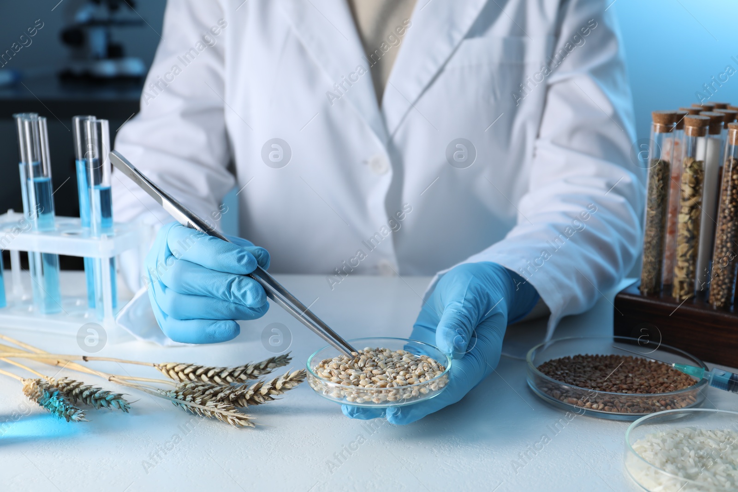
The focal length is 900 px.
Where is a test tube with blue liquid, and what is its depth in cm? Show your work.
Pixel: (100, 206)
Opposite edges: (96, 119), (102, 318)
Size in pixels = √((102 - 96)² + (318 - 119)²) = 199 px
Actual size ≈ 13.3 cm
Distance = focal length × actual size / size in pixels = 900 × 13.3 / 199 = 60.2 cm
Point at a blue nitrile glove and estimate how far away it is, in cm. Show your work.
Pixel: (457, 327)
Opposite edges: (393, 423), (510, 270)
Size in pixels = √((510 - 393)² + (423 - 270)²) = 193 px
Actual size ≈ 11.8 cm
Distance = focal length × actual size / size in pixels = 900 × 11.8 / 193 = 55.0 cm
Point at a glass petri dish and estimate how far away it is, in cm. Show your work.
Pixel: (609, 398)
Opposite edges: (527, 372), (705, 387)
Size in pixels = √((705 - 527)² + (387 - 372)²) = 179 px
Actual size ≈ 10.1 cm
Distance = focal length × actual size / size in pixels = 900 × 10.1 / 179 = 50.8 cm
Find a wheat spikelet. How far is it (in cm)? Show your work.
Pixel: (221, 372)
Opposite edges: (157, 368), (291, 359)
Size in pixels = √((291 - 157)² + (368 - 359)²) = 134 px
Actual size ≈ 7.7 cm
Distance = focal length × actual size / size in pixels = 900 × 7.7 / 134 = 51.7 cm
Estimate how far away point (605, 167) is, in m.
0.713
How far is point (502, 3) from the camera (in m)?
0.757
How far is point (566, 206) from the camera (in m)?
0.691
